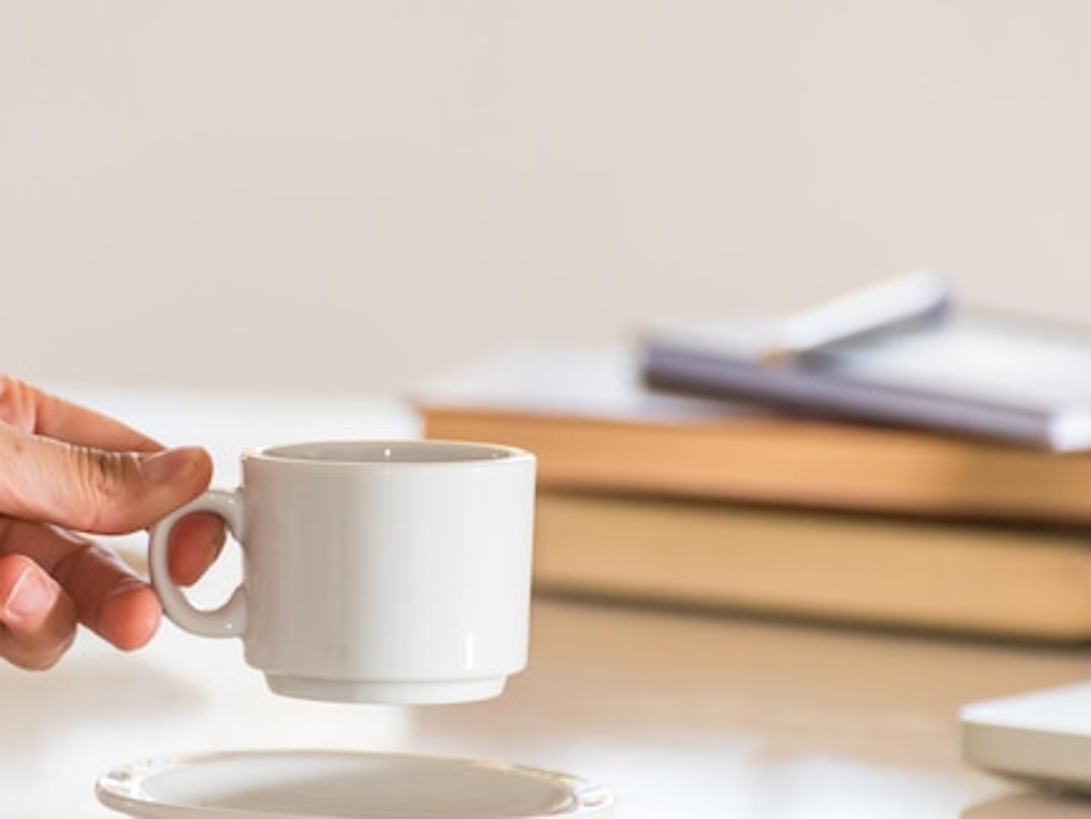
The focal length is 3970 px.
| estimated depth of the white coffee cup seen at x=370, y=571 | 93.7 cm |
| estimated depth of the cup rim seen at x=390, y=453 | 96.5 cm |
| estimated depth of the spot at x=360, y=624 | 93.9 cm |
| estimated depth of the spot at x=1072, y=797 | 108.8 cm |
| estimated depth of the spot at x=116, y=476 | 98.9 cm |
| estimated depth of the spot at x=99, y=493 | 99.0 cm |
